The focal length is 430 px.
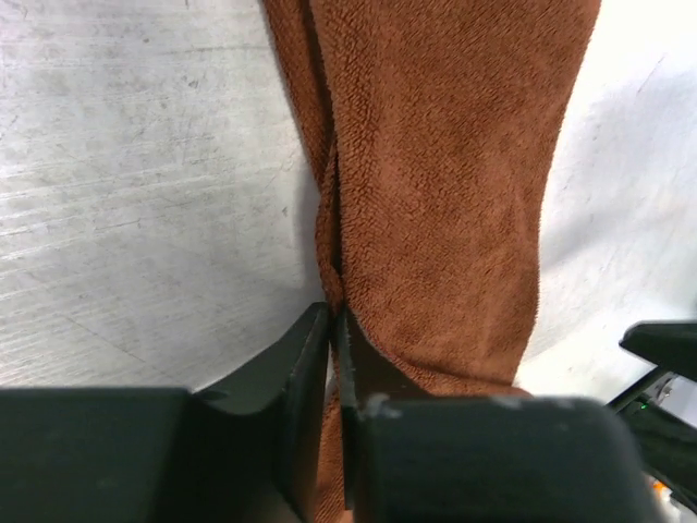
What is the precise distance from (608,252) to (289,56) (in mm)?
251

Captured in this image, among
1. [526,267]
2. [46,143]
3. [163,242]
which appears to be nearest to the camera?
[46,143]

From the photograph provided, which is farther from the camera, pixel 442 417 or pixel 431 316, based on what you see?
pixel 431 316

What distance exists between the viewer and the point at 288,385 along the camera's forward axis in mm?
80

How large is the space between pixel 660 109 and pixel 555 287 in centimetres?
11.5

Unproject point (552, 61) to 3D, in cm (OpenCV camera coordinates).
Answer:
(8.1, -8.0, 16.5)

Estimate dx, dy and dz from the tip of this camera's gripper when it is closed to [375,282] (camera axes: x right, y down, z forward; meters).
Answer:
(0.015, -0.011, 0.006)

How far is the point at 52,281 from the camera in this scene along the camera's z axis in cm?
10.5

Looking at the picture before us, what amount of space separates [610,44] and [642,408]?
38.9 centimetres

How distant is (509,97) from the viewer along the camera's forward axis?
160 millimetres

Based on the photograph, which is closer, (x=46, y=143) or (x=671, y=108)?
(x=46, y=143)

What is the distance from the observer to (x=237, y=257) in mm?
131

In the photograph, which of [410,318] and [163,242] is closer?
[163,242]

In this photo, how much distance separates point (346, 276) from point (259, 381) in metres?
0.070

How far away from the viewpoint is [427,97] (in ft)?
0.466

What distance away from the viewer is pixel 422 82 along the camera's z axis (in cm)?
13.9

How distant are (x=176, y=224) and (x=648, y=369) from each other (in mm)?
511

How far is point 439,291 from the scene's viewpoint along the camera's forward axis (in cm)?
17.8

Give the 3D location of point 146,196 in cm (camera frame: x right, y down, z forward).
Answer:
(-5.1, -1.8, 10.9)

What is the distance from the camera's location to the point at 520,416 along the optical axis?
32mm

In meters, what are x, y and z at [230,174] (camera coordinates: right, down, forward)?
(-0.032, -0.025, 0.119)

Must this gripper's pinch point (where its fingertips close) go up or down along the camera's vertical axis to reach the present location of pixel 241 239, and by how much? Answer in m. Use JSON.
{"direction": "up", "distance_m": 0.025}

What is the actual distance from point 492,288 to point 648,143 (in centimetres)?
14.5

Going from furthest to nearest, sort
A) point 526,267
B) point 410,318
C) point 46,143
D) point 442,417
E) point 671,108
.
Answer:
point 671,108, point 526,267, point 410,318, point 46,143, point 442,417

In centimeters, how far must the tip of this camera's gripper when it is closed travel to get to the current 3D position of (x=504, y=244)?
9.0

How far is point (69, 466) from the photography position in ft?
0.099

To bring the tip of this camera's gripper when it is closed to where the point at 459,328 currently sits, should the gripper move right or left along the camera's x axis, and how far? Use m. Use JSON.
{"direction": "right", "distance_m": 0.056}
